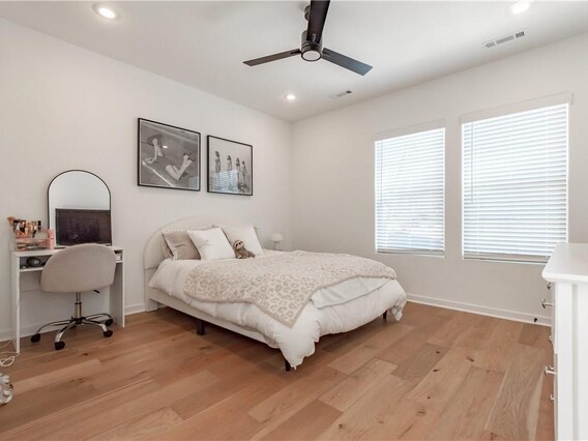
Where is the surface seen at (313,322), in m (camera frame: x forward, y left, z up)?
(2.01, -0.13, -0.68)

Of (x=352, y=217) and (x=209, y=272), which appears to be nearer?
(x=209, y=272)

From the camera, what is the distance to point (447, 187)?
3.58m

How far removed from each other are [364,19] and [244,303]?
2.53 metres

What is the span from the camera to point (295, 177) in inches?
206

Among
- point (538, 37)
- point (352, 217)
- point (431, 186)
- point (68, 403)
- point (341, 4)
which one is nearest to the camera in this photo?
point (68, 403)

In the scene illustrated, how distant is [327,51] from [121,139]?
2369 mm

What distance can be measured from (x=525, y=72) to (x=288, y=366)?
142 inches

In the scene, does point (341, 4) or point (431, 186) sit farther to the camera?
point (431, 186)

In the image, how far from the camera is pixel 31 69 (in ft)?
8.78

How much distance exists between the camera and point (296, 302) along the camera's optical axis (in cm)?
200

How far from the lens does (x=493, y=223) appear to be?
10.8ft

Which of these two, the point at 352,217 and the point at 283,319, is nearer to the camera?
the point at 283,319

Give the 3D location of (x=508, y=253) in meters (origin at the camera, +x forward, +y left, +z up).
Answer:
(3.19, -2.26, -0.34)

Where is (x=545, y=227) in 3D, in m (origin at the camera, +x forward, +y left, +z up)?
(2.99, -2.47, -0.07)

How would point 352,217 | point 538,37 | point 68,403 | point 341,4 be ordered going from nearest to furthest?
1. point 68,403
2. point 341,4
3. point 538,37
4. point 352,217

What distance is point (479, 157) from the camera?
11.1ft

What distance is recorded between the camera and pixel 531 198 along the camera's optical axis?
3.06 metres

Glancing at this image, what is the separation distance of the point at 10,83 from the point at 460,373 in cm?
424

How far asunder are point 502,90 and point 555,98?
47 cm

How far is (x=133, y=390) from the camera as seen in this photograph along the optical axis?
1.80 m

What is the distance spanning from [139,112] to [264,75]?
1.50 m

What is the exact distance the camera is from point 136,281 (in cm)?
336
